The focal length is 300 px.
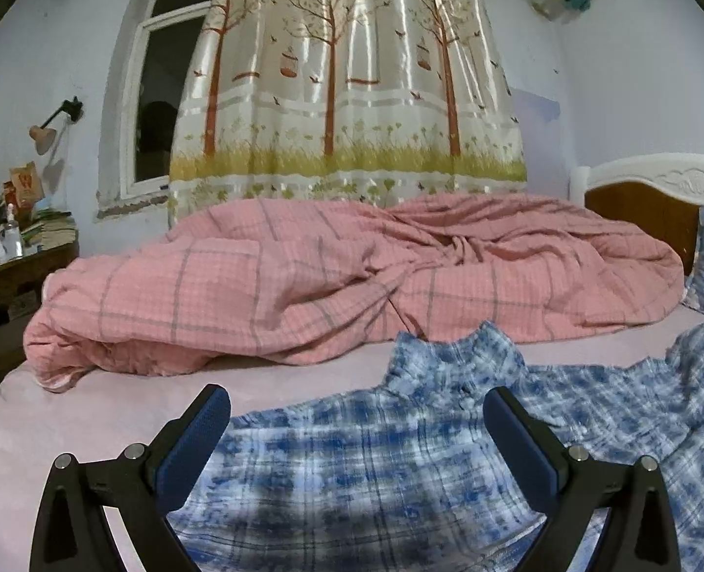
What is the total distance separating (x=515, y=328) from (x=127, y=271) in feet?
1.98

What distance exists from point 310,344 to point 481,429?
0.850 ft

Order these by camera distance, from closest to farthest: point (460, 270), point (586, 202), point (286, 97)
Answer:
point (460, 270), point (286, 97), point (586, 202)

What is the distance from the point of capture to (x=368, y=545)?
15.1 centimetres

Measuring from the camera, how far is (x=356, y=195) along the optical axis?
0.97 metres

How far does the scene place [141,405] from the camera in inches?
11.74

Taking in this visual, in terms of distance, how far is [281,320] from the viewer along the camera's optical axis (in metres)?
0.42

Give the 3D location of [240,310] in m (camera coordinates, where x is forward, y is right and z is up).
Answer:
(0.381, -0.149, -0.031)

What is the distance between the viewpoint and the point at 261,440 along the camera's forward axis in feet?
0.84

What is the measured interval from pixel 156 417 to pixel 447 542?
0.34 metres

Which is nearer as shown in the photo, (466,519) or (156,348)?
(466,519)

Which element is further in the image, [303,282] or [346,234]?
[346,234]

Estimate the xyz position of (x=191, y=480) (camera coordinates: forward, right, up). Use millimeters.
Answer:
(67, -49, -58)

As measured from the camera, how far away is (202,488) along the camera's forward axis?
18.9 cm

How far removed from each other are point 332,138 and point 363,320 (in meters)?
0.75

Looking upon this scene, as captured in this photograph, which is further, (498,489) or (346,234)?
(346,234)

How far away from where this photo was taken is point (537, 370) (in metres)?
0.35

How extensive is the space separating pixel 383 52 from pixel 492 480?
3.863 feet

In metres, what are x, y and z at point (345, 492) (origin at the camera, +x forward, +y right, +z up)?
(0.203, -0.006, -0.167)

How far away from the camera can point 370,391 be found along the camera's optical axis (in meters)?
0.34

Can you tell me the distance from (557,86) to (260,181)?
5.049 ft

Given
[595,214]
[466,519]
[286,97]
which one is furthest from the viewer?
[286,97]

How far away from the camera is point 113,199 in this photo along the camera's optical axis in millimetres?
981
